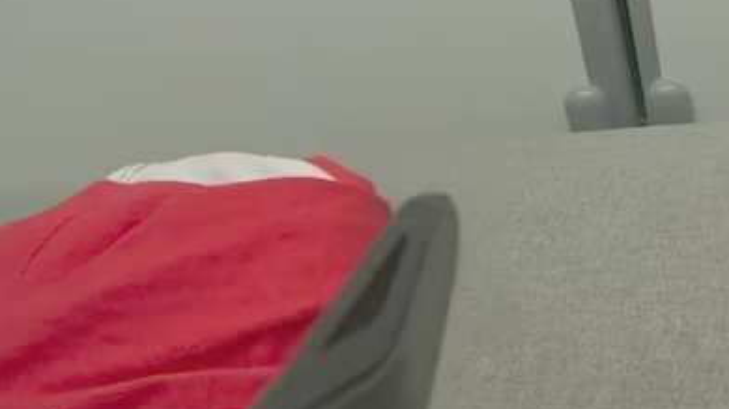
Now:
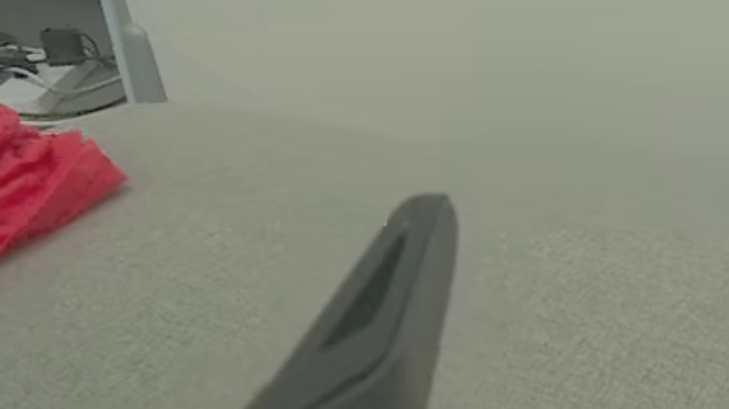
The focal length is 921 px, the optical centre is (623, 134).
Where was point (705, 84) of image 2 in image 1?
[356, 57]
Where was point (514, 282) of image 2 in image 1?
hidden
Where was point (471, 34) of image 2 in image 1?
[110, 77]
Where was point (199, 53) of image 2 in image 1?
out of view
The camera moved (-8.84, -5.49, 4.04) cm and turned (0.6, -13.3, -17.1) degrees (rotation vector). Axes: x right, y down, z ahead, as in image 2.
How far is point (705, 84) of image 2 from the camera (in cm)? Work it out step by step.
In image 1: (356, 57)
Lens distortion: small
Corrected for the turn = (356, 57) rotated by (-0.6, 13.3, 17.1) degrees = (605, 28)
Disparity in x = 605 - 705 = -100 px
Pixels from centre = 605 - 623 = -18 px
Depth = (focal length × move right - pixels from centre × move ahead) / disparity = (921 × (-8.84) - (-18) × 4.04) / (-100) = (-8141.64 - (-72.72)) / (-100) = -8068.92 / (-100) = 80.7 cm
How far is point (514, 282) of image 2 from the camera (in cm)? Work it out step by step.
In image 1: hidden, so can't triangulate
Depth by eye ≈ 41.5 cm
